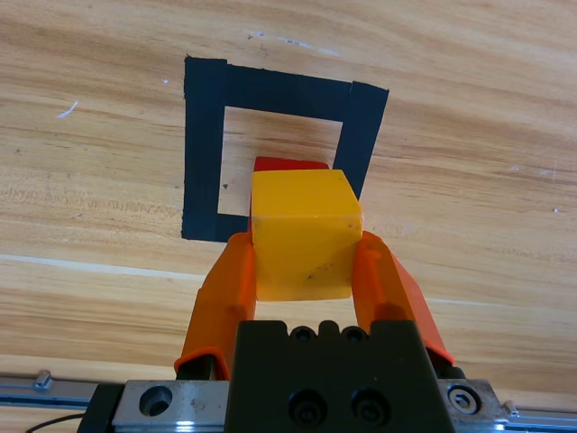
the yellow cube located at column 307, row 214 depth	5.0 inches.
the yellow cube located at column 307, row 214 span across	1.6 inches.
